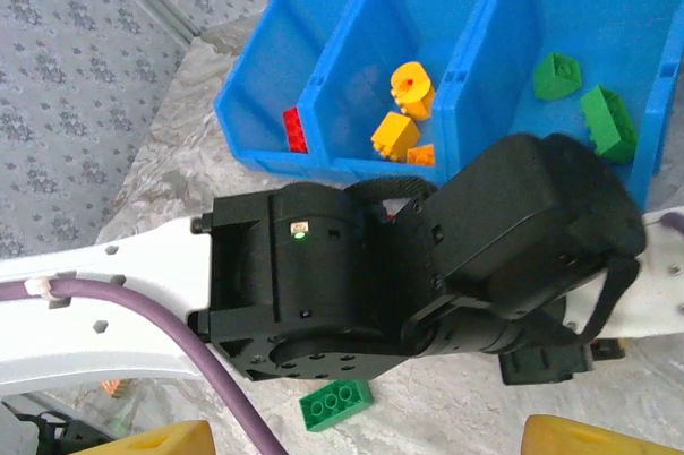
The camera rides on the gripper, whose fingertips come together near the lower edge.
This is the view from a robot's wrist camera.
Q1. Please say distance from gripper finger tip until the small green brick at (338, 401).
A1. 32.0cm

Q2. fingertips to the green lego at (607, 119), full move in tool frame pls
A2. right by 20.0cm, then up by 3.2cm, then forward by 30.9cm

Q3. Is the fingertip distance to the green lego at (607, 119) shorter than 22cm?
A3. no

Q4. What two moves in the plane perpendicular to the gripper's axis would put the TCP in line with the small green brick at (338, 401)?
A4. left by 2.4cm, then down by 20.6cm

